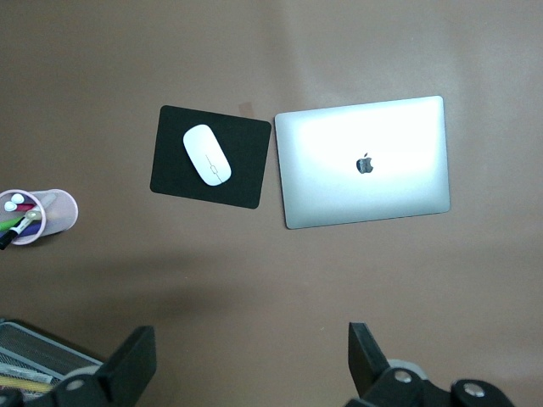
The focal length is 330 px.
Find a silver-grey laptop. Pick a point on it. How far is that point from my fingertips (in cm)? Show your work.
Where the fingertips would meet: at (253, 331), depth ~ 16.4 cm
Silver-grey laptop: at (359, 163), depth ~ 59.5 cm
Ahead = object depth - fingertip depth = 59.5 - 16.4 = 43.1 cm
Right of the fingertips ~ 16.4 cm
Down from the fingertips ~ -14.2 cm
Total distance = sqrt(ahead**2 + right**2 + down**2) = sqrt(43.1**2 + 16.4**2 + (-14.2)**2) = 48.3 cm
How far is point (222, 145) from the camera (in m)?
0.60
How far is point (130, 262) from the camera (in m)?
0.63
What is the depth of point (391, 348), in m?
0.63
